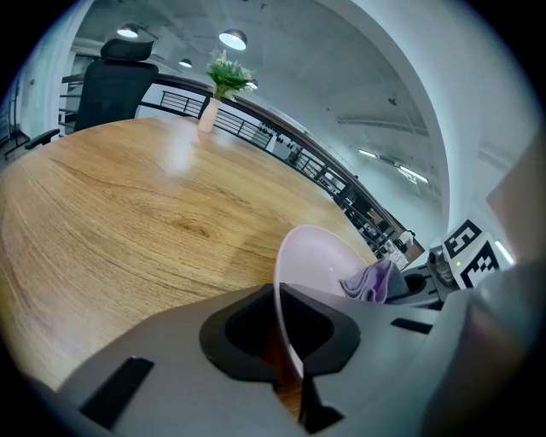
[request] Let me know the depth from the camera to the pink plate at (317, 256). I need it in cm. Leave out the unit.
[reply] 18.1
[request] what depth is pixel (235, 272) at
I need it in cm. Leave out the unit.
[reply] 11.5
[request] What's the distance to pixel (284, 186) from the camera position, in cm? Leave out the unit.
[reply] 39.9
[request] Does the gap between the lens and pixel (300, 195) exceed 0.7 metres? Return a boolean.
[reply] false
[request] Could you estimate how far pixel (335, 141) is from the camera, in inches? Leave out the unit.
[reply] 184.0
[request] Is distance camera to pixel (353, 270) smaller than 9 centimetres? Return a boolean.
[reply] false
